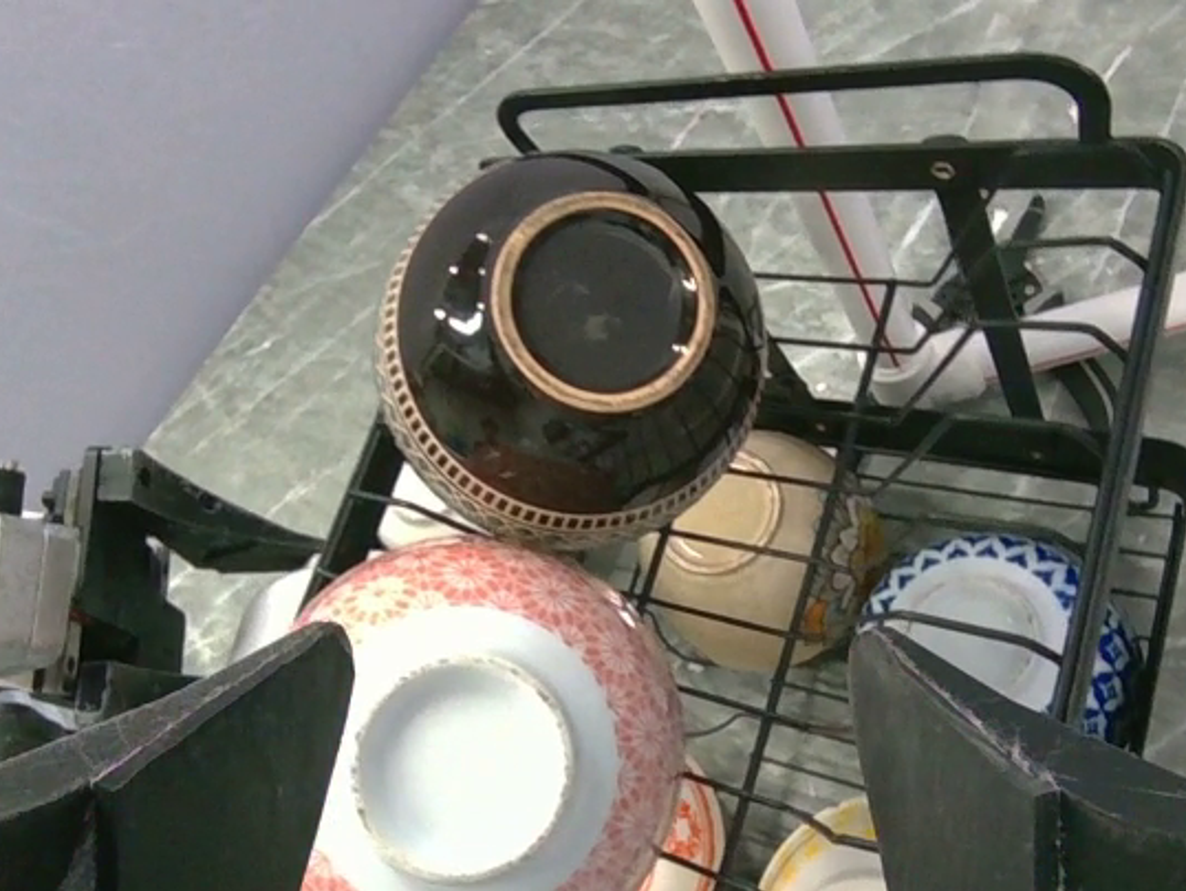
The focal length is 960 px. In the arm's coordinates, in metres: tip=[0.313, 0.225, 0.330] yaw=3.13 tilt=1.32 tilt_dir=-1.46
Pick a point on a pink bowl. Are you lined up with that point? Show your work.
Pink bowl: pixel (512, 744)
Spot straight below the gripper: (957, 844)
Gap right in the image ≈ -0.047 m
Gap up in the image ≈ -0.003 m
Image right, in the arm's axes = (cos(yaw), sin(yaw)) = (cos(3.13), sin(3.13)) = (-1.000, 0.012)
Image up, in the arm's axes = (-sin(yaw), cos(yaw)) = (-0.012, -1.000)
Move = gap right × image right + gap up × image up = -0.047 × (-1.000, 0.012) + (-0.003) × (-0.012, -1.000) = (0.047, 0.002) m
New position = tip + move = (0.313, 0.225) + (0.047, 0.002) = (0.360, 0.227) m
Distance to move = √(0.047² + 0.002²) = 0.047 m
Lined up (within 0.02 m)? 0.047 ≥ 0.02, so no
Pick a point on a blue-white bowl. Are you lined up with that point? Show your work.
Blue-white bowl: pixel (993, 583)
Spot straight below the gripper: (957, 844)
Gap right in the image ≈ 0.038 m
Gap up in the image ≈ 0.085 m
Image right, in the arm's axes = (cos(yaw), sin(yaw)) = (cos(3.13), sin(3.13)) = (-1.000, 0.012)
Image up, in the arm's axes = (-sin(yaw), cos(yaw)) = (-0.012, -1.000)
Move = gap right × image right + gap up × image up = 0.038 × (-1.000, 0.012) + 0.085 × (-0.012, -1.000) = (-0.039, -0.085) m
New position = tip + move = (0.313, 0.225) + (-0.039, -0.085) = (0.274, 0.140) m
Distance to move = √((-0.039)² + (-0.085)²) = 0.094 m
Lined up (within 0.02 m)? 0.094 ≥ 0.02, so no
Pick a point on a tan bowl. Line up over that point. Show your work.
Tan bowl: pixel (726, 578)
Spot straight below the gripper: (957, 844)
Gap right in the image ≈ -0.067 m
Gap up in the image ≈ 0.102 m
Image right, in the arm's axes = (cos(yaw), sin(yaw)) = (cos(3.13), sin(3.13)) = (-1.000, 0.012)
Image up, in the arm's axes = (-sin(yaw), cos(yaw)) = (-0.012, -1.000)
Move = gap right × image right + gap up × image up = -0.067 × (-1.000, 0.012) + 0.102 × (-0.012, -1.000) = (0.066, -0.103) m
New position = tip + move = (0.313, 0.225) + (0.066, -0.103) = (0.379, 0.122) m
Distance to move = √(0.066² + (-0.103)²) = 0.122 m
Lined up already (within 0.02 m)? 0.122 ≥ 0.02, so no
